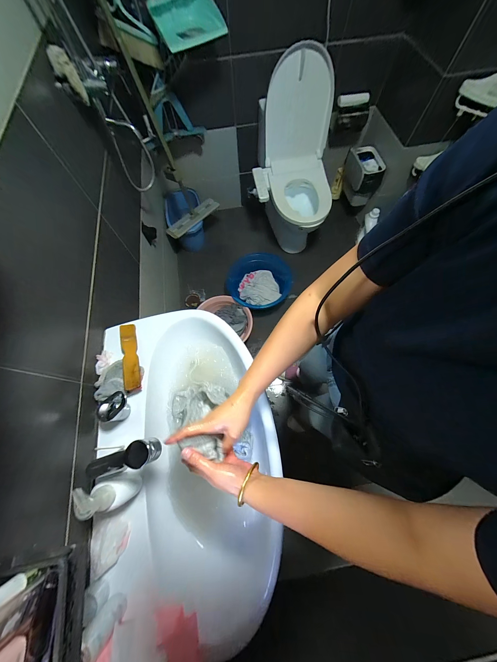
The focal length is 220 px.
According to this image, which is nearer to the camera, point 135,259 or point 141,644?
point 141,644

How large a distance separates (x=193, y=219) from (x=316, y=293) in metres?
1.481

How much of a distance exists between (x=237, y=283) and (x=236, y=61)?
1.152 m

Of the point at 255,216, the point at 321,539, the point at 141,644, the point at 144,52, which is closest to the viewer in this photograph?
the point at 321,539

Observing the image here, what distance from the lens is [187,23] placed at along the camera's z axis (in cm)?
93.8

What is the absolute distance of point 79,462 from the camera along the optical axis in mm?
538

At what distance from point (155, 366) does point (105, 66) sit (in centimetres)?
104.2

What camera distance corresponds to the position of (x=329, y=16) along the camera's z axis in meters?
1.163

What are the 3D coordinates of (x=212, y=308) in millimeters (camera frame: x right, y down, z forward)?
(-239, -150, 1467)

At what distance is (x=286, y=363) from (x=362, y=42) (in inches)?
65.64

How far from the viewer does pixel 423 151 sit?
49.84 inches

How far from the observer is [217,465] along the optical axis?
14.46 inches

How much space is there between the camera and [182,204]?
67.77 inches

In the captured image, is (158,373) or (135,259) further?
(135,259)

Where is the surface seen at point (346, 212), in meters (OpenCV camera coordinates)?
(0.780, -0.945, 1.774)

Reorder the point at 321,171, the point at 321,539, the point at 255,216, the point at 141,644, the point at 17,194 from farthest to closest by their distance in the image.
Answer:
the point at 255,216 > the point at 321,171 > the point at 17,194 > the point at 141,644 > the point at 321,539

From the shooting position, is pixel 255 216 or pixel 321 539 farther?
pixel 255 216

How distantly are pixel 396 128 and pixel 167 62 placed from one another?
1248mm

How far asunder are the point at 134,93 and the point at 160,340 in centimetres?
135.9

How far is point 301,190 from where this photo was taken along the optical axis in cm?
144.0

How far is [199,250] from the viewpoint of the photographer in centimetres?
163.7

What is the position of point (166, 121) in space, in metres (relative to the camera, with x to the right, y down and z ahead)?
(-0.495, -1.273, 1.346)

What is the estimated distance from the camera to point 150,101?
120.6cm
